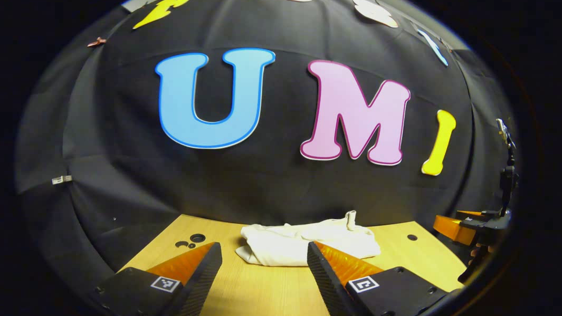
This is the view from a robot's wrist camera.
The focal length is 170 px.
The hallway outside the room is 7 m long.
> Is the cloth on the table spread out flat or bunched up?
It is bunched up in a loose, crumpled heap.
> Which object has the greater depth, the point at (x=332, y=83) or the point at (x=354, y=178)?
The point at (x=354, y=178).
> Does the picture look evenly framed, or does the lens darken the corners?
The wide fisheye-style lens leaves the corners of the picture black.
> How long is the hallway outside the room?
7 m
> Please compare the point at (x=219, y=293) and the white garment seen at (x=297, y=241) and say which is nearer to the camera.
The point at (x=219, y=293).
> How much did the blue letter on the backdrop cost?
The photo can't tell its price.
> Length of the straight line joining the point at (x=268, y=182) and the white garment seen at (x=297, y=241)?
22cm.
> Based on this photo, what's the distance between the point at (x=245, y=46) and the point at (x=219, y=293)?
73cm.
